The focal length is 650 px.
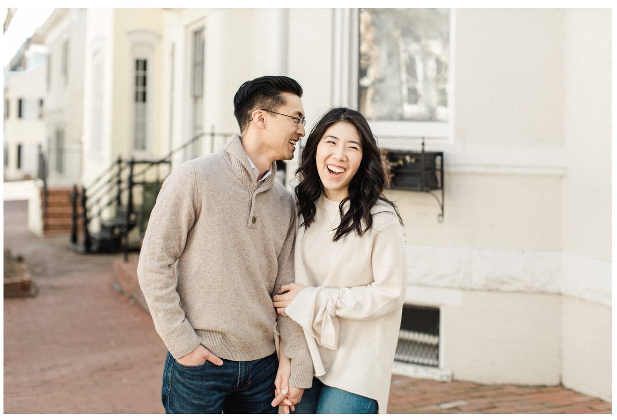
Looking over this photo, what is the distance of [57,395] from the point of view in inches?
199

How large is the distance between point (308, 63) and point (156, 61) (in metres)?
7.92

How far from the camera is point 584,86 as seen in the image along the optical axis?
16.2 ft

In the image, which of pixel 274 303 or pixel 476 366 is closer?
pixel 274 303

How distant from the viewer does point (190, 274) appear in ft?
8.30

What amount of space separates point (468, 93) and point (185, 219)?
3.50m

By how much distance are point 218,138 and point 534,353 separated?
495 centimetres

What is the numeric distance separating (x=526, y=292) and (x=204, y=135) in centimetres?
515

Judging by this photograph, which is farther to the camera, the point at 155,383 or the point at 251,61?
the point at 251,61

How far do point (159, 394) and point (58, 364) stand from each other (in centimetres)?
131

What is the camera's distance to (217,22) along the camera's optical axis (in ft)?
26.9

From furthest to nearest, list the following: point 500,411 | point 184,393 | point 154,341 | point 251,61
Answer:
point 251,61
point 154,341
point 500,411
point 184,393

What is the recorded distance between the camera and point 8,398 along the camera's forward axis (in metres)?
4.98

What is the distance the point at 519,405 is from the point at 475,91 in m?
2.47

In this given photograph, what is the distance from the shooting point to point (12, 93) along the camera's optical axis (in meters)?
39.4

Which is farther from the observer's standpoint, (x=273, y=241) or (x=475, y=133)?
(x=475, y=133)

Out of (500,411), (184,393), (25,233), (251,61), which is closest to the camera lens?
(184,393)

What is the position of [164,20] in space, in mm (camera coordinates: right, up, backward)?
(-2765, 3626, -12400)

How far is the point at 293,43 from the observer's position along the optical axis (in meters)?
6.12

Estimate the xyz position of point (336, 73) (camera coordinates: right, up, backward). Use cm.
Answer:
(26, 124, -588)

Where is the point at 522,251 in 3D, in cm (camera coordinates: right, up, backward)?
(174, -33, -524)

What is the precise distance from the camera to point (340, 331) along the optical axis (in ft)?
8.62

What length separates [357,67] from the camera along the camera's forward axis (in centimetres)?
596
